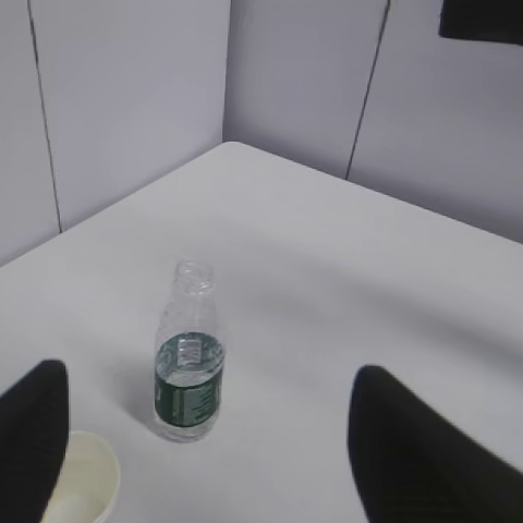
Where along the depth axis is the bottle, counting from the camera?
around 0.433 m
How far from the tips of my gripper is the dark green label at 181,405?
around 0.340 m
For the bottle, what's the left/right correction for the gripper?
left 0.017 m
